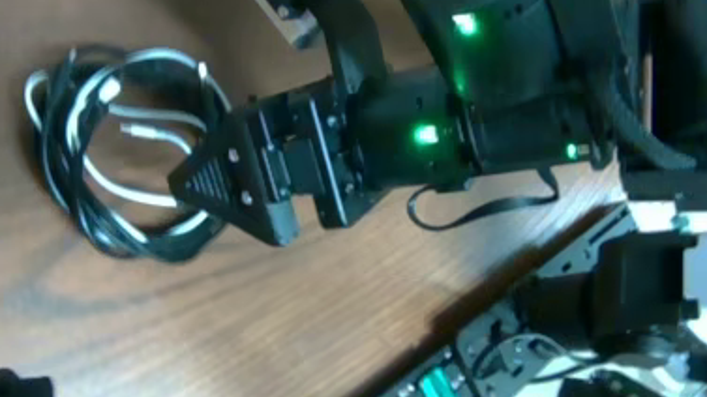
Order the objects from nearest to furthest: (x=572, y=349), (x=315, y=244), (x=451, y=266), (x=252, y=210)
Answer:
(x=252, y=210)
(x=315, y=244)
(x=572, y=349)
(x=451, y=266)

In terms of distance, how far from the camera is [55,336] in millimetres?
341

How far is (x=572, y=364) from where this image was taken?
54.4cm

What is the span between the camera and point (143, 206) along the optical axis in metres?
0.388

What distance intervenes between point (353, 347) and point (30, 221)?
23.9cm

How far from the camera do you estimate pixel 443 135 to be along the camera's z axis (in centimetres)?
25.7

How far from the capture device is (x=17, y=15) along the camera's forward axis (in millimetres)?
369

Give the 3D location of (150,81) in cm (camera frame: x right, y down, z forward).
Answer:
(-13.9, -8.0, 40.7)

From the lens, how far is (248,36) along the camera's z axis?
46.5cm

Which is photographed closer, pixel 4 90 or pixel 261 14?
pixel 4 90

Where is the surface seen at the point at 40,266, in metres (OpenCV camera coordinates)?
(-0.185, 0.040, 0.345)

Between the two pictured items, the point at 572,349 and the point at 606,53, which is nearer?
the point at 606,53

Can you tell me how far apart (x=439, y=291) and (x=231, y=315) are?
0.188m

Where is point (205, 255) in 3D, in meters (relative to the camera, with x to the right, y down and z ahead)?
(-0.100, 0.038, 0.404)

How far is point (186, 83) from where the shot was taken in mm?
409

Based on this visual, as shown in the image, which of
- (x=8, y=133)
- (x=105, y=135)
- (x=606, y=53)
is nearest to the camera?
(x=606, y=53)

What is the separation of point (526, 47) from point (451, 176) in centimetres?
8.1

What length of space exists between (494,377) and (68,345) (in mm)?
312

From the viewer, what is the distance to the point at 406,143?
264mm

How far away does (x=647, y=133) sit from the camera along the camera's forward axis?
0.694ft

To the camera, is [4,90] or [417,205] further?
[417,205]

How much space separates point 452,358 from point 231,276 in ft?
0.618
